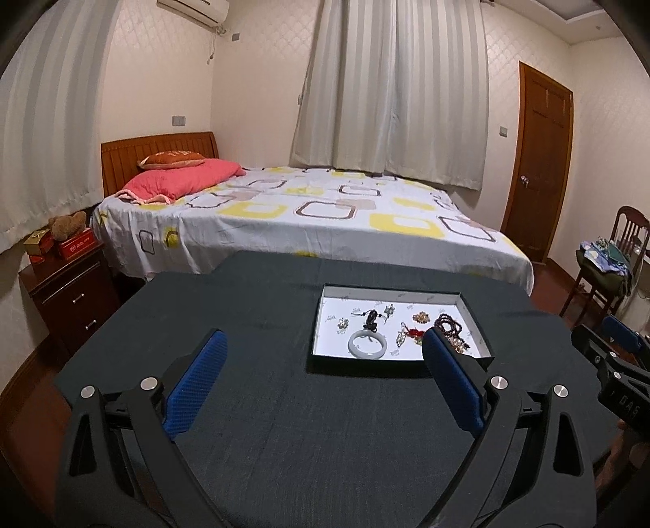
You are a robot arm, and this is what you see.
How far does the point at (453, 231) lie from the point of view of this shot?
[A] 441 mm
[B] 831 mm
[B]
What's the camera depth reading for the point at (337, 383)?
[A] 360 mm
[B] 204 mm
[A]
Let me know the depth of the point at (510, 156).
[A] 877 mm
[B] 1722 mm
[B]
